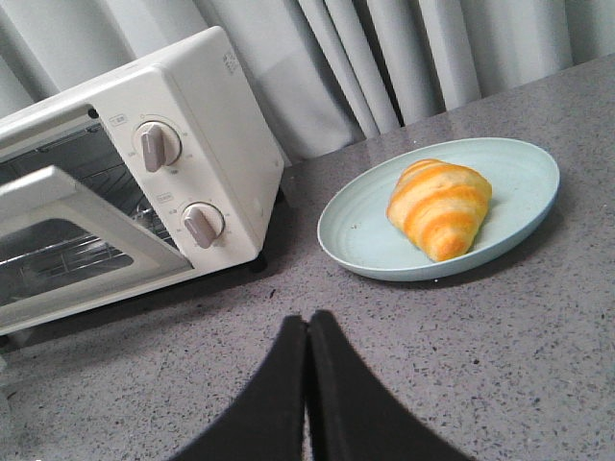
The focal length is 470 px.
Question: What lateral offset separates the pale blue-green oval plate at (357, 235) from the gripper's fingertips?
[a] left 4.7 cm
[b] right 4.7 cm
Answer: b

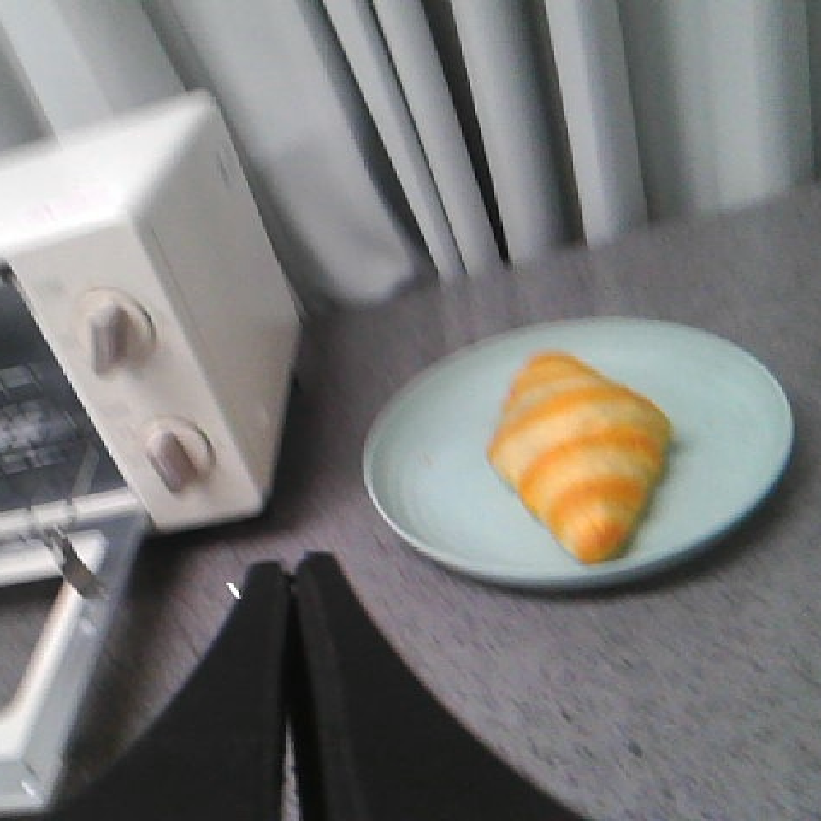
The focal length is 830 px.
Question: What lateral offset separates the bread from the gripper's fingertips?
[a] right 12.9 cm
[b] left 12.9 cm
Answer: a

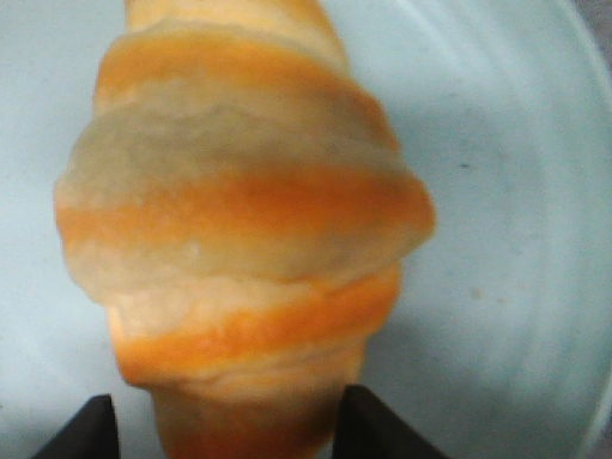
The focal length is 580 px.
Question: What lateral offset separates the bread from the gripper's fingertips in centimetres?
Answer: right 0.1 cm

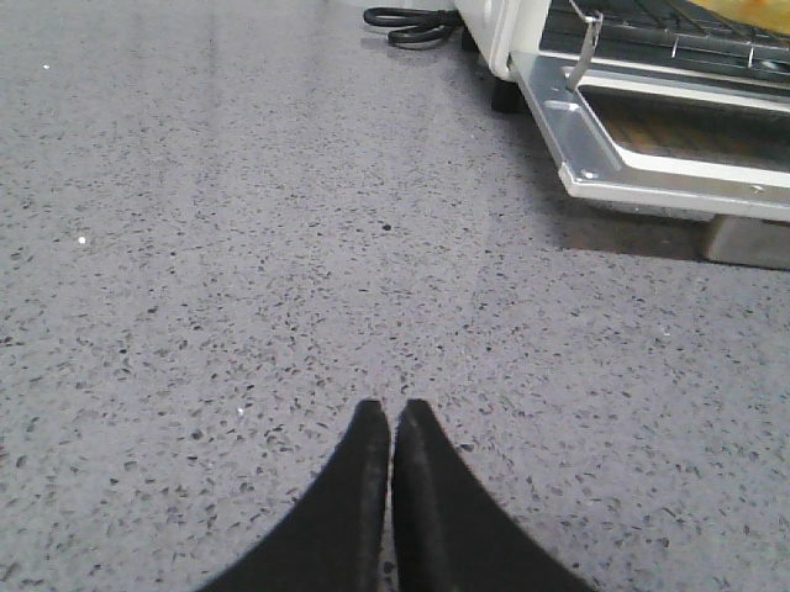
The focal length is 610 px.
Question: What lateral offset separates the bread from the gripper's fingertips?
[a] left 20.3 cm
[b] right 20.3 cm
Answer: b

